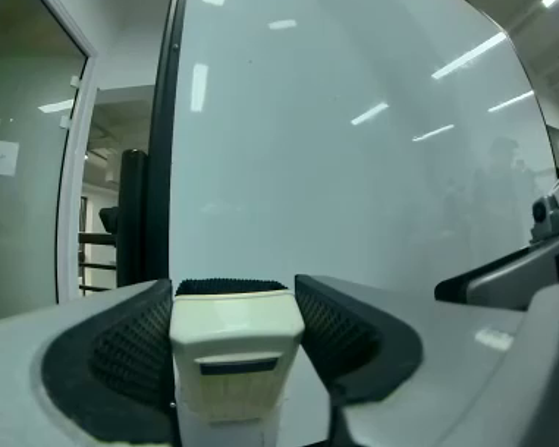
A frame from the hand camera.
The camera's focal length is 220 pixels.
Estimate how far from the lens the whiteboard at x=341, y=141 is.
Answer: 21.2cm
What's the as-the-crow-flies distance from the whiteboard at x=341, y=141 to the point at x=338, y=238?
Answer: 9.3cm
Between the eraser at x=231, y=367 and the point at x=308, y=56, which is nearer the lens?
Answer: the eraser at x=231, y=367
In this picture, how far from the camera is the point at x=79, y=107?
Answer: 95.8cm
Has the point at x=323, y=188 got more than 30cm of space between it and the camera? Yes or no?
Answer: no
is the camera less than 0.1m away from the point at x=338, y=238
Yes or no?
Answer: no
